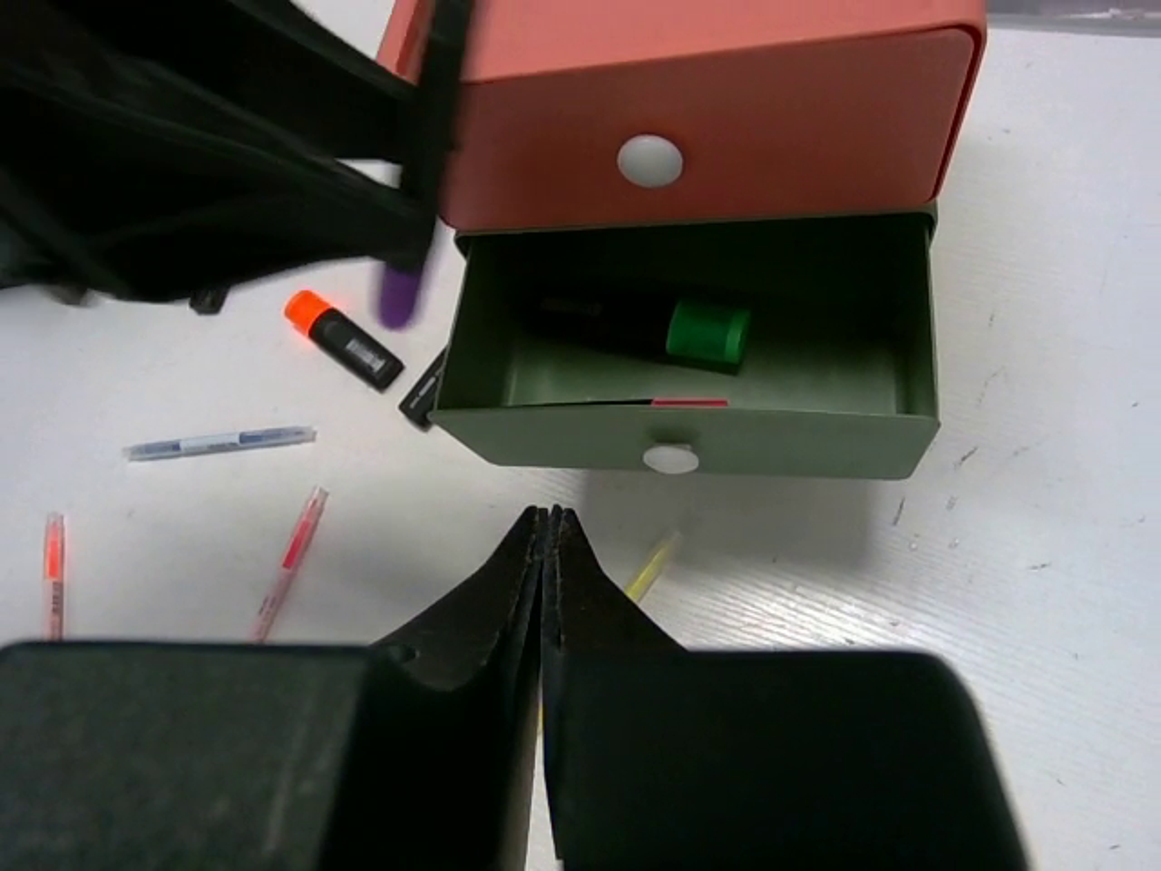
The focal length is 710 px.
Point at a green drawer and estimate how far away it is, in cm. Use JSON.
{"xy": [831, 389], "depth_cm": 30.4}
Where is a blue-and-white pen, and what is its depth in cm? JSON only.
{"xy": [276, 436], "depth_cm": 47.3}
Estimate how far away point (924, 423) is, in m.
0.23
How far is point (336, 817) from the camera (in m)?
0.03
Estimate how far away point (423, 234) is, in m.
0.18
